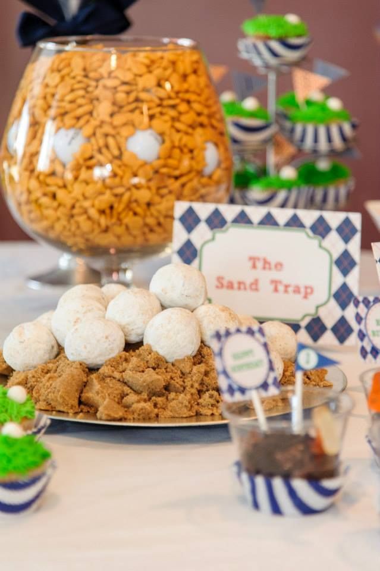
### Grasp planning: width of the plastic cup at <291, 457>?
About 8.1cm

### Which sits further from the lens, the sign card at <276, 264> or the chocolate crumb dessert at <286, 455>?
The sign card

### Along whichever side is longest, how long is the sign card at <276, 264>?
About 17.6cm

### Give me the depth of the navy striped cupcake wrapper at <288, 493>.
About 81.8cm

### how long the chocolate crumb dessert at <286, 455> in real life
About 6.0cm

